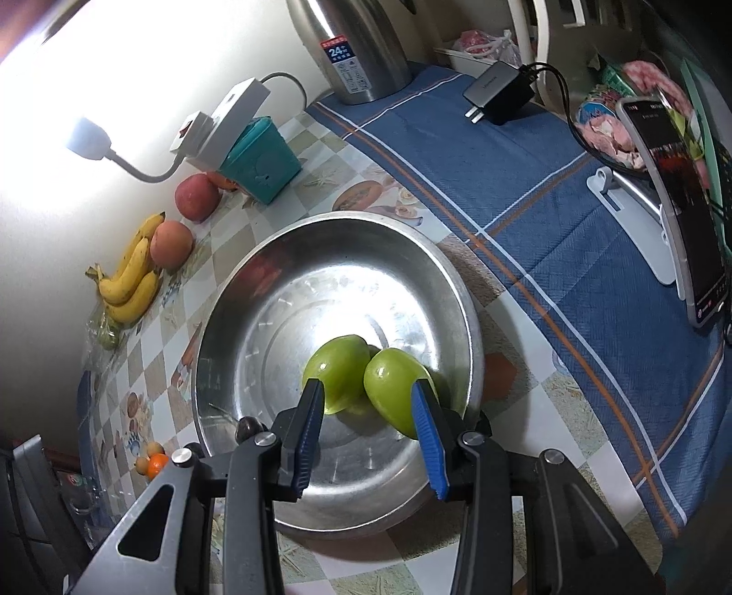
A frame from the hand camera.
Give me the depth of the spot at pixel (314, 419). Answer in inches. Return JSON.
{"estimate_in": 3.8}

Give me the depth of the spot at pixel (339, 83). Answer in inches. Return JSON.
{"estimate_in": 11.9}

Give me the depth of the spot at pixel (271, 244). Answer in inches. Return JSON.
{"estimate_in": 9.0}

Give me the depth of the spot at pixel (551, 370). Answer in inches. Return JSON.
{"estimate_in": 5.6}

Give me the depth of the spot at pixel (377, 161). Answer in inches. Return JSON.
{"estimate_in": 10.2}

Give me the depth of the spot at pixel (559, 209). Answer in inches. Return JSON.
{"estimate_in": 6.7}

